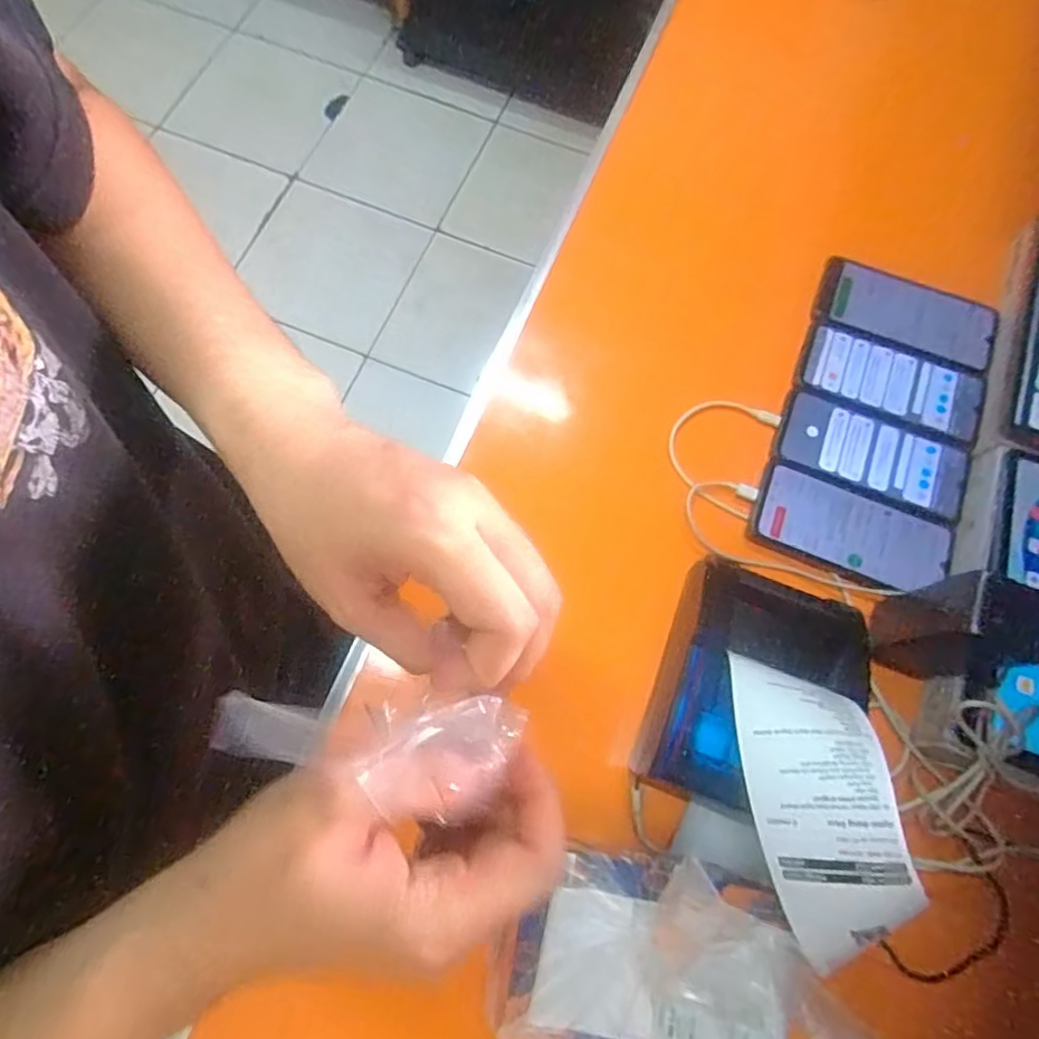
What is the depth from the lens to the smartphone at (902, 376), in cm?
59.1
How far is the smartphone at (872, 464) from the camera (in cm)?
57.2
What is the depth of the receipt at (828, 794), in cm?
38.3
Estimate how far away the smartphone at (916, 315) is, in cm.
60.8
